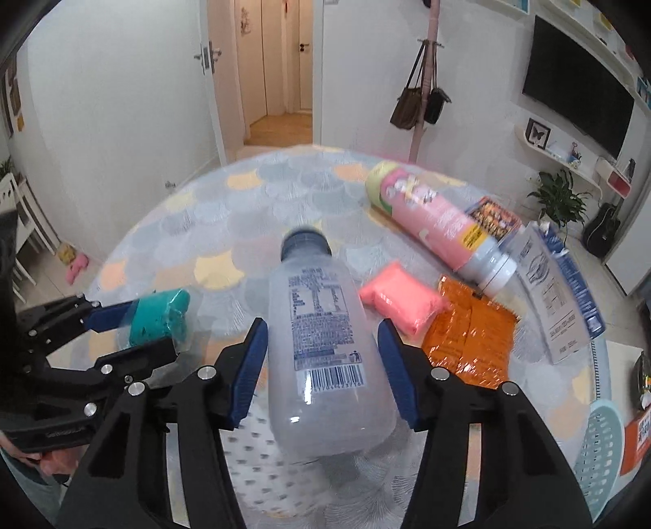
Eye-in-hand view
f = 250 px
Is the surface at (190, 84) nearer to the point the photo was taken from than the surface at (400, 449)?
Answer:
no
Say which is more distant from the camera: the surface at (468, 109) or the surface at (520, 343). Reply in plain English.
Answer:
The surface at (468, 109) sits farther back.
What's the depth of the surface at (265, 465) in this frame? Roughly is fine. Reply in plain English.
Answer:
Roughly 0.12 m from the viewpoint.
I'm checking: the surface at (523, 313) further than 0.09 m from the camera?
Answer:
yes
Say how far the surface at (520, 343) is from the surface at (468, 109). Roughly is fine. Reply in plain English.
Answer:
roughly 1.64 m
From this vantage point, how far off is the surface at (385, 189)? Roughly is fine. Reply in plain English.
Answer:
About 0.23 m.
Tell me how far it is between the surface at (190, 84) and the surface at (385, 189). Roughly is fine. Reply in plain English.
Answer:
It's about 1.68 m.
